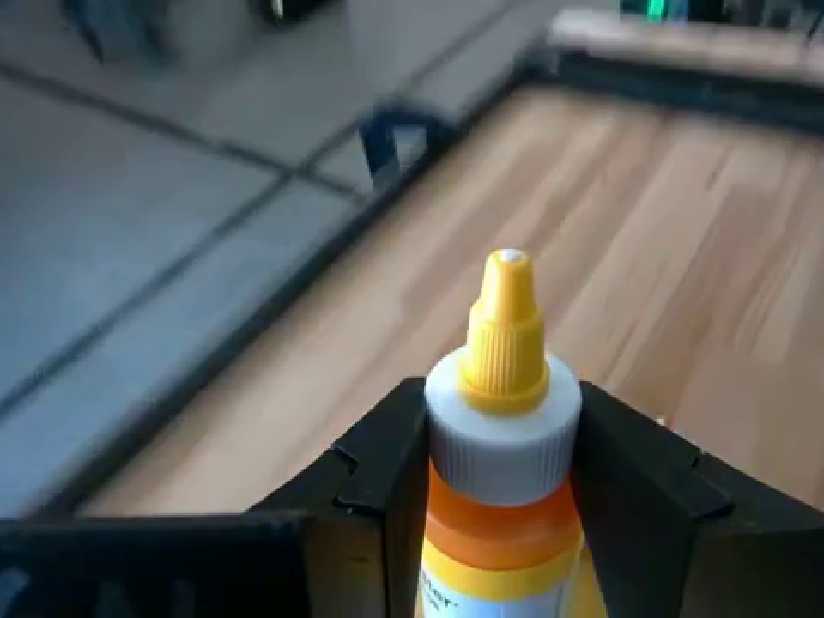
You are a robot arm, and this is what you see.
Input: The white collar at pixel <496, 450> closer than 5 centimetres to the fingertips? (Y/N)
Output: Y
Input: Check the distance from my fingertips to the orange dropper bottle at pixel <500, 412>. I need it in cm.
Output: The gap is 2.3 centimetres.
